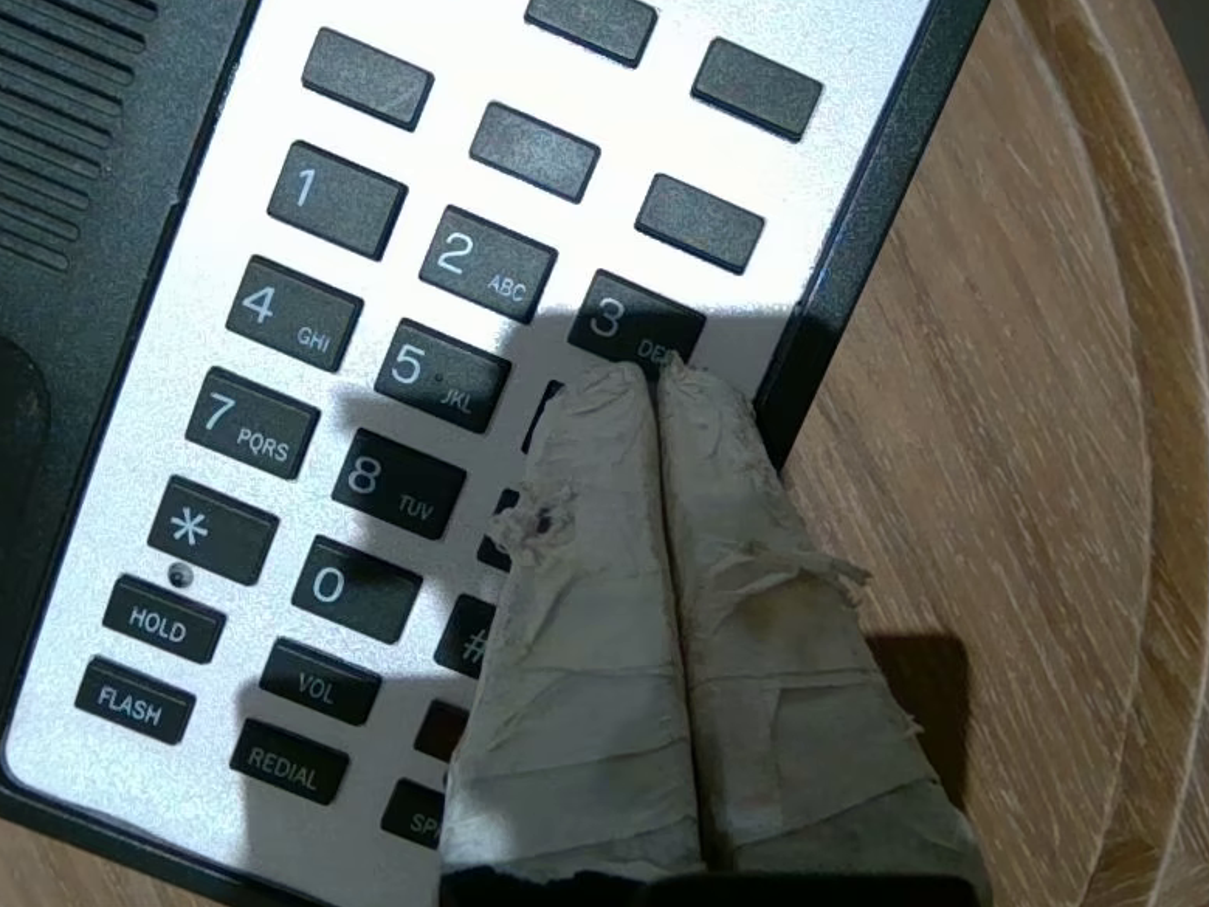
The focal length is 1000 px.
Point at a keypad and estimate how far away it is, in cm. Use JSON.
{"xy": [397, 482], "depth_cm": 12.9}
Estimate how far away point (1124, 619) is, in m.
0.170
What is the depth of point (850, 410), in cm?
17.0
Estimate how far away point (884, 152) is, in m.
0.121
